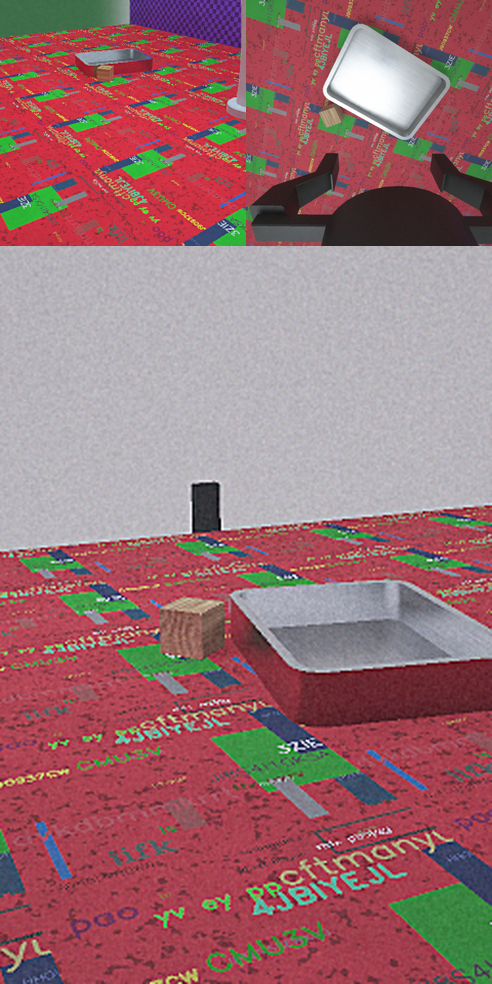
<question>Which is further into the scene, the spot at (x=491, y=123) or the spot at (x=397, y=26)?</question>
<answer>spot at (x=491, y=123)</answer>
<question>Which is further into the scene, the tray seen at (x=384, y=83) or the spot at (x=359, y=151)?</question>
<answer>spot at (x=359, y=151)</answer>
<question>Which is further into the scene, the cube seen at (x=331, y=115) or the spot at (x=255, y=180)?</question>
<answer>spot at (x=255, y=180)</answer>
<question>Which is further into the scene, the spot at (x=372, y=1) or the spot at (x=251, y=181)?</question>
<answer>spot at (x=251, y=181)</answer>
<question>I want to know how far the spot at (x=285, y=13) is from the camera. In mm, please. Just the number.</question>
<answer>378</answer>
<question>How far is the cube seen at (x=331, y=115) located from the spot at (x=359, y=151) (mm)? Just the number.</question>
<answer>127</answer>
